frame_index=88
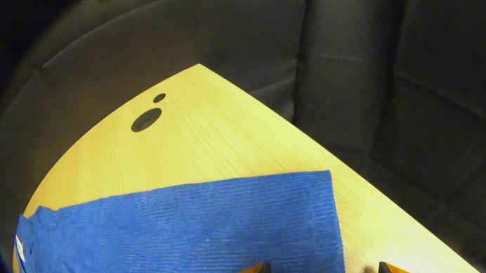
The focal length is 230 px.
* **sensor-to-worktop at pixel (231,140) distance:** 25.2cm
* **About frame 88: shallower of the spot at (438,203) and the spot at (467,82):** The spot at (467,82)
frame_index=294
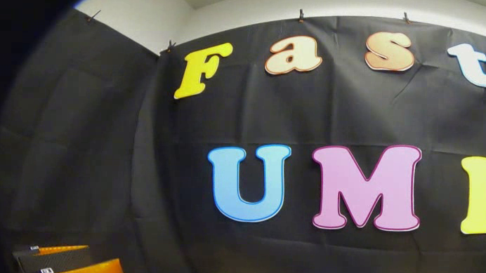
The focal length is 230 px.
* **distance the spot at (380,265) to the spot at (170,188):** 92.8cm
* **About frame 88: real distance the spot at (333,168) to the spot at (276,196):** 6.0cm
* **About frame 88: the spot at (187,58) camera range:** 46.5cm
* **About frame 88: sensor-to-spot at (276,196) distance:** 17.7cm
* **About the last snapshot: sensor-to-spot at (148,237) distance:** 88.8cm
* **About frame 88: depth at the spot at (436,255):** 9.8cm
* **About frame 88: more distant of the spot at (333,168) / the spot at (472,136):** The spot at (472,136)
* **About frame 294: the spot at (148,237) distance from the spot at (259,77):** 92.8cm
